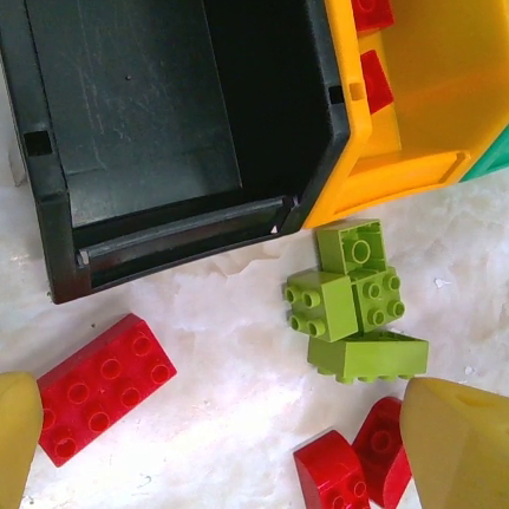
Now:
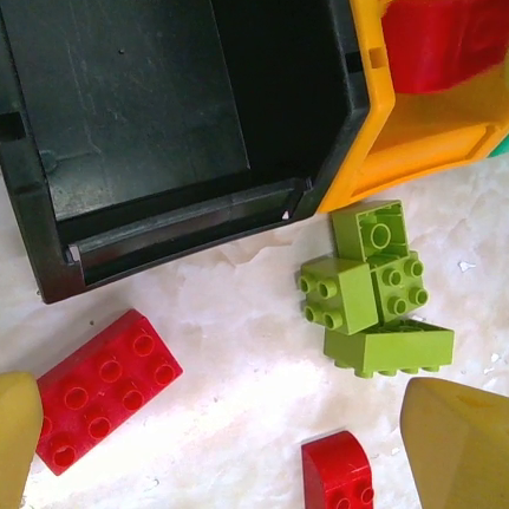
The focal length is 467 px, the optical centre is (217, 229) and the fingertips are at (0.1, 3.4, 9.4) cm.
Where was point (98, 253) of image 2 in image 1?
[105, 258]
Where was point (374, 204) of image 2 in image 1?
[356, 222]
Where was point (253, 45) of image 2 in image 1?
[247, 76]
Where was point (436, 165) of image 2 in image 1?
[411, 188]
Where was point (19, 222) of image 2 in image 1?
[41, 227]
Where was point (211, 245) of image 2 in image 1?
[206, 255]
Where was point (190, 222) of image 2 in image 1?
[187, 233]
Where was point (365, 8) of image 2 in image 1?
[346, 47]
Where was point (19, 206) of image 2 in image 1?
[42, 212]
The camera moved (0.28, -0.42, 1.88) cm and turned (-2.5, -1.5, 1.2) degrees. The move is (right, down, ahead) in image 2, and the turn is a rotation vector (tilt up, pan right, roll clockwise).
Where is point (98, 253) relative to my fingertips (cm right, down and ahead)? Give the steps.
Same point in image 1: (105, 258)
Lens distortion: small
With the camera's turn undone = (105, 258) rotated by (2.5, 1.5, -1.2) degrees = (118, 240)
Disparity in x = 118 - 98 = 20 px
Pixels from centre = 118 - 217 = -99 px
Depth = (focal length * move right - pixels from centre * move ahead) / disparity = (467 * 0.28 - (-99) * 1.88) / 20 = (130.76 - (-186.12)) / 20 = 316.88 / 20 = 15.8 cm
Right of the camera = (x - centre x) * depth / focal length = (98 - 217) * 15.8 / 467 = -4.0 cm
Down from the camera = (y - centre y) * depth / focal length = (253 - 229) * 15.8 / 467 = 0.8 cm
Offset = (right, down, depth) - fingertips = (-4.0, 0.8, 15.8) - (0.1, 3.4, 9.4) = (-4.1, -2.6, 6.4) cm
Would the fingertips close on that exact spot? no
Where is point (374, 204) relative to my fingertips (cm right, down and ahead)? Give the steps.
Same point in image 1: (356, 222)
Lens distortion: small
With the camera's turn undone = (356, 222) rotated by (2.5, 1.5, -1.2) degrees = (369, 198)
Disparity in y = 198 - 204 = -6 px, too small to triangulate
Depth by eye ≈ 24.5 cm
Right of the camera = (x - centre x) * depth / focal length = (374 - 217) * 24.5 / 467 = 8.2 cm
Down from the camera = (y - centre y) * depth / focal length = (204 - 229) * 24.5 / 467 = -1.3 cm
Offset = (right, down, depth) - fingertips = (8.2, -1.3, 24.5) - (0.1, 3.4, 9.4) = (8.1, -4.7, 15.1) cm
Would the fingertips close on that exact spot? no
